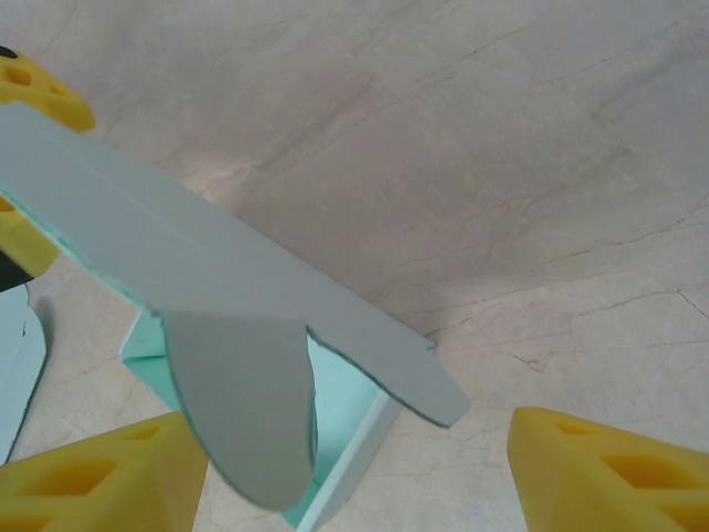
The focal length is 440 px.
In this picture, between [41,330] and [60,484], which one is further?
[41,330]

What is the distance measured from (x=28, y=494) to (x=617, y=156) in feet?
0.75

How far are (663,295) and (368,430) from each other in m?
0.14

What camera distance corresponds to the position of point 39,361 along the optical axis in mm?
342

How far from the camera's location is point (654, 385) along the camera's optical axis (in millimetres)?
179

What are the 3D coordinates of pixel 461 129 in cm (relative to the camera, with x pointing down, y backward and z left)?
(-7.2, -22.6, -5.8)

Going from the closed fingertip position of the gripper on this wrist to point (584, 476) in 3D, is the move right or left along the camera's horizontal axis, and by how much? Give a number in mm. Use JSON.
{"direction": "right", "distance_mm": 33}

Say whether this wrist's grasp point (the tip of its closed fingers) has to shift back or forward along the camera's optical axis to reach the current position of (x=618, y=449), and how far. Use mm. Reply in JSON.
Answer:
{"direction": "back", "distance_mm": 23}

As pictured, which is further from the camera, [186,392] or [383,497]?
[383,497]

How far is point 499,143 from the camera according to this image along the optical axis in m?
0.22

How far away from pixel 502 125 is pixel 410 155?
49mm

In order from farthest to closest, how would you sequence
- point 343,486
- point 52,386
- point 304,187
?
point 52,386 > point 304,187 > point 343,486

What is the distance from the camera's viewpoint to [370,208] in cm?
24.2

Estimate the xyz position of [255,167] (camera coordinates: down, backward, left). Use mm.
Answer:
(-64, -279, 60)

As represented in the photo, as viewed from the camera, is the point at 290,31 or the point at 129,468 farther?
the point at 290,31

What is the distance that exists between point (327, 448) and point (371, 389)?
4.2 cm

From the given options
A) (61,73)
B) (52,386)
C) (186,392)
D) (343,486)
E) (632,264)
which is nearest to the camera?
(186,392)

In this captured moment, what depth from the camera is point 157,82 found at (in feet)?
1.07

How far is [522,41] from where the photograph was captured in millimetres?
218

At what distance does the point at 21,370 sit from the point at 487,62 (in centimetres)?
41.0

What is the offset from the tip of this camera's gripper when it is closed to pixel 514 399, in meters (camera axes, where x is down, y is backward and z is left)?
(0.026, -0.108, -0.075)

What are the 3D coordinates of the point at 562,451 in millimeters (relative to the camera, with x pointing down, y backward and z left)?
(30, -71, -35)

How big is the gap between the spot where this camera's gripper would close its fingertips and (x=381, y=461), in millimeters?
146

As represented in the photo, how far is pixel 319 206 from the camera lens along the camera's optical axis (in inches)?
10.08

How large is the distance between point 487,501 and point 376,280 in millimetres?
118

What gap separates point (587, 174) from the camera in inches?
7.83

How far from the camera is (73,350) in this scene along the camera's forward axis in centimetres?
33.2
